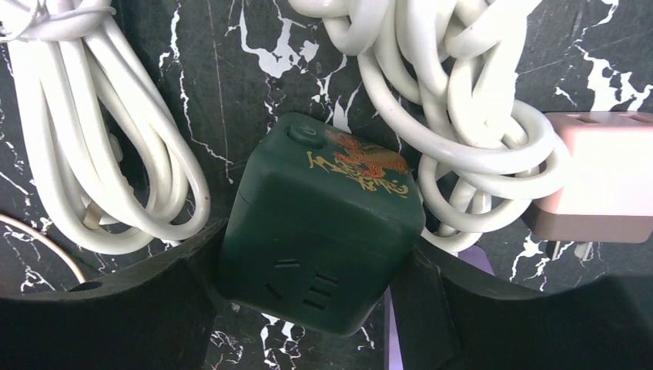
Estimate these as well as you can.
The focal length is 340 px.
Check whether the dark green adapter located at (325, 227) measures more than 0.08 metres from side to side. no
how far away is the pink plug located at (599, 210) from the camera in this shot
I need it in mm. 118 millimetres
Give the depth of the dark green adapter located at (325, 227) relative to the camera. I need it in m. 0.100 metres
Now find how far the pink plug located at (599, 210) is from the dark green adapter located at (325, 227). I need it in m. 0.100 metres
